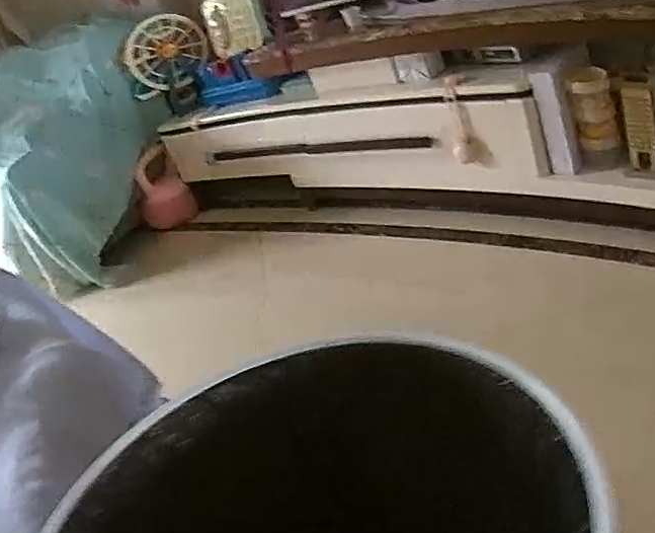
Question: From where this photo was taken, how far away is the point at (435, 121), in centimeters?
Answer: 118.9 centimeters.

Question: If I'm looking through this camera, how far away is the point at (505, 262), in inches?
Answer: 43.4 inches.

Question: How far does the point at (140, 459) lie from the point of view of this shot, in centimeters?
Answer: 22.4 centimeters.

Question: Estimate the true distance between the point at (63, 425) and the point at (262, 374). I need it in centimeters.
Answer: 13.2 centimeters.

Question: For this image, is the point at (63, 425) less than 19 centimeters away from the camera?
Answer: No.

